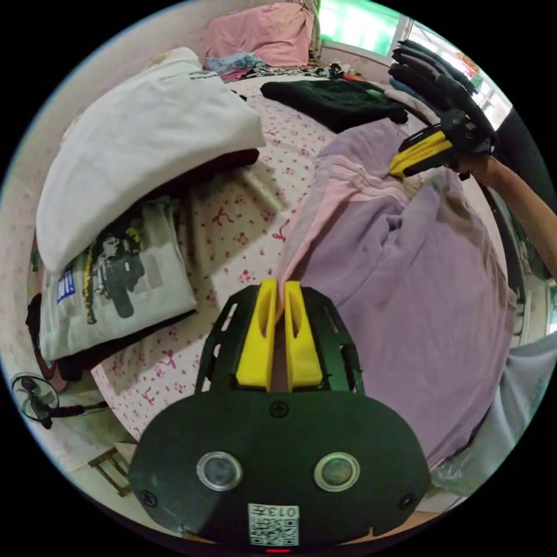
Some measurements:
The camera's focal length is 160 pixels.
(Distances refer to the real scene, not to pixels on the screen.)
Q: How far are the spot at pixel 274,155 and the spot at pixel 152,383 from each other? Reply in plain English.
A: The distance is about 0.373 meters.
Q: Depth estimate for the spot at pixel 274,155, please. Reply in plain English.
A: About 0.206 meters from the camera.
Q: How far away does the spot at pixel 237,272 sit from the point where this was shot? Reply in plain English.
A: About 0.176 meters.
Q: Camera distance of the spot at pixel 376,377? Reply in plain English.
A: Roughly 0.145 meters.
